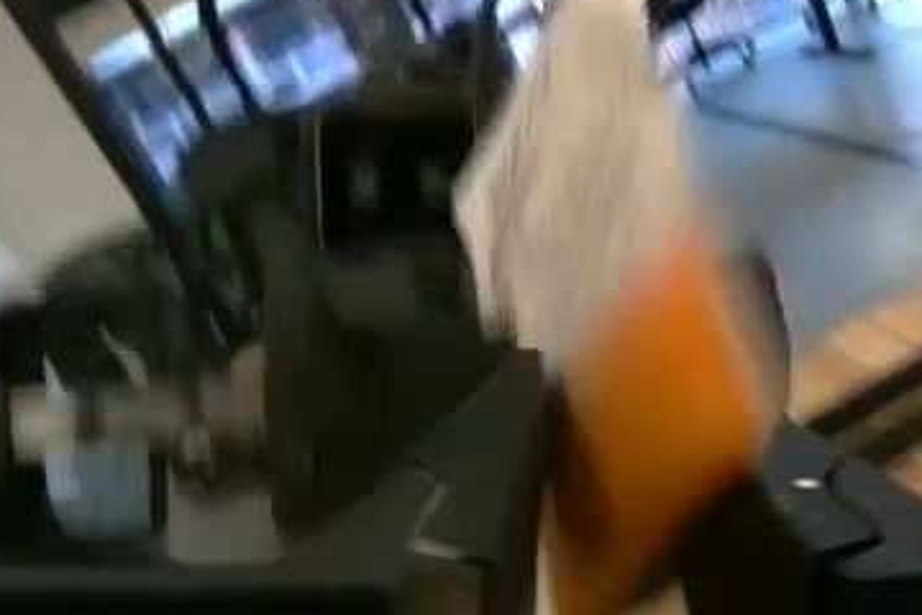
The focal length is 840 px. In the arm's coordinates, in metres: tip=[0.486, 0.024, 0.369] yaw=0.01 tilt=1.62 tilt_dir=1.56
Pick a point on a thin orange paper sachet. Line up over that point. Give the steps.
Thin orange paper sachet: pixel (603, 283)
Where the gripper would land: below the picture
Offset right in the picture ≈ 0.008 m
Offset up in the picture ≈ -0.019 m (measured in the arm's xy plane; from this camera angle, the point appears above the landing spot)
Picture right, in the arm's axes = (cos(yaw), sin(yaw)) = (cos(0.01), sin(0.01)) = (1.000, 0.010)
Picture up, in the arm's axes = (-sin(yaw), cos(yaw)) = (-0.010, 1.000)
Move = offset right × picture right + offset up × picture up = 0.008 × (1.000, 0.010) + (-0.019) × (-0.010, 1.000) = (0.008, -0.019) m
Goal = tip + move = (0.486, 0.024) + (0.008, -0.019) = (0.494, 0.005) m
Distance to move = √(0.008² + (-0.019)²) = 0.021 m
Lined up before the move (within 0.02 m)? 0.021 ≥ 0.02, so no
